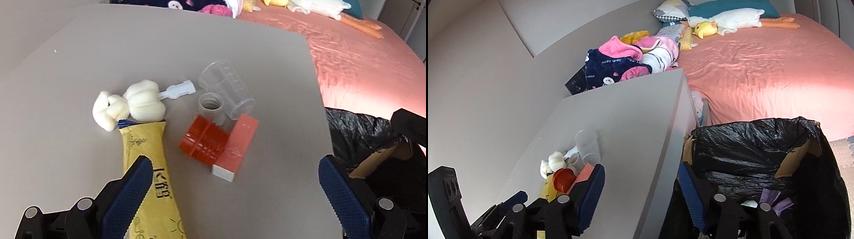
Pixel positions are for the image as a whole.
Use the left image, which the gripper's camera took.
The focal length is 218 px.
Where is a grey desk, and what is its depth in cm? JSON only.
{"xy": [60, 78], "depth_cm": 22.9}
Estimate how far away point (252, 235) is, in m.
0.15
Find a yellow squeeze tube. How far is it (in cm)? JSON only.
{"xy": [155, 193], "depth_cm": 14.0}
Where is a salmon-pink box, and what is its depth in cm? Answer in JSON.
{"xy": [236, 148], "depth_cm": 18.8}
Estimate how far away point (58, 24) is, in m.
0.31
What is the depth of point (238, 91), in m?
0.22
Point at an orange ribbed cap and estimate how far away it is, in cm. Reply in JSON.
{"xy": [204, 141], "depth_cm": 16.8}
